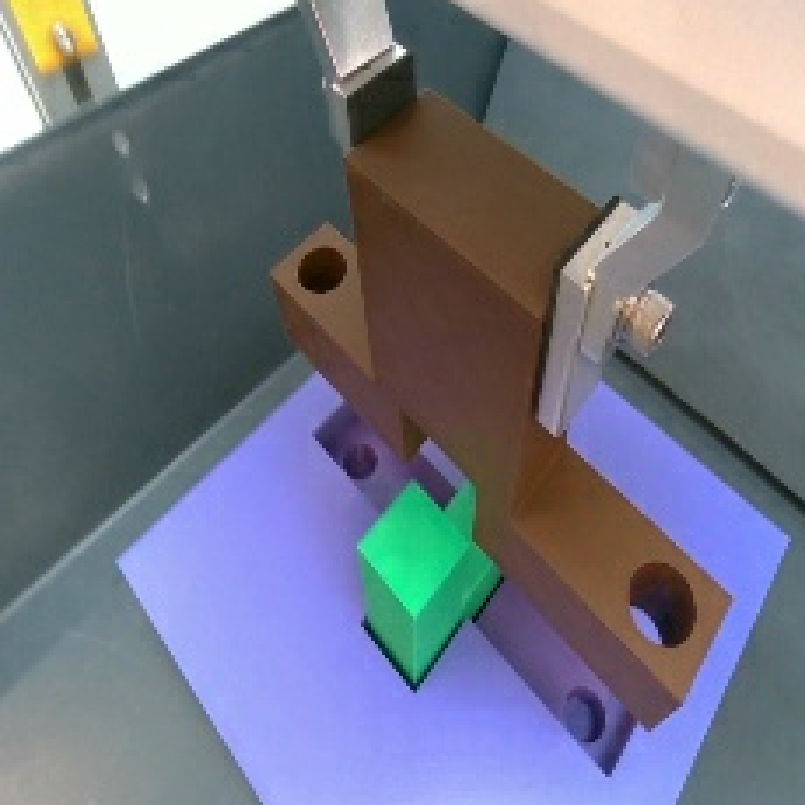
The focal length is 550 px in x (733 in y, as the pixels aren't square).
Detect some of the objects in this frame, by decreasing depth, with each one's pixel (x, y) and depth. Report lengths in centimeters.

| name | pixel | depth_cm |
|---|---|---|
| green plastic block | [481, 575] | 24.4 |
| green plastic block | [411, 558] | 19.9 |

